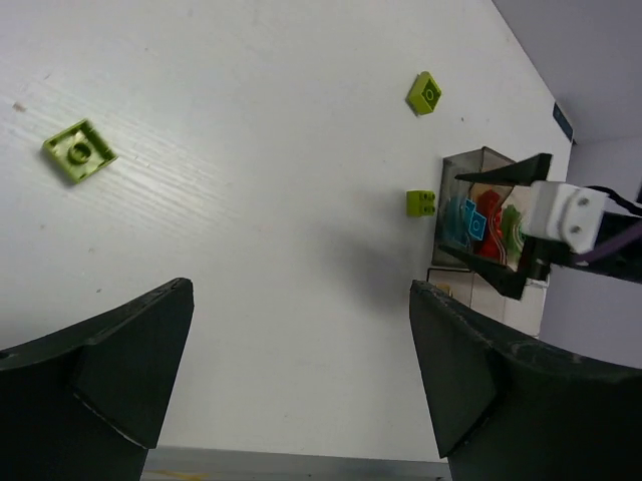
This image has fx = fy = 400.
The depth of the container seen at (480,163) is 497 mm.
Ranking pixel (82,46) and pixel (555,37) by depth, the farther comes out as pixel (555,37).
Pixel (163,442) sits 321 mm from the camera.
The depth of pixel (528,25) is 649 mm.
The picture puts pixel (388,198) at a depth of 481 mm.
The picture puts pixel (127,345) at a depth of 99 mm.
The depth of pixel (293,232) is 396 mm.
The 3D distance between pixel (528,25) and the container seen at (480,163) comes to 337 mm.
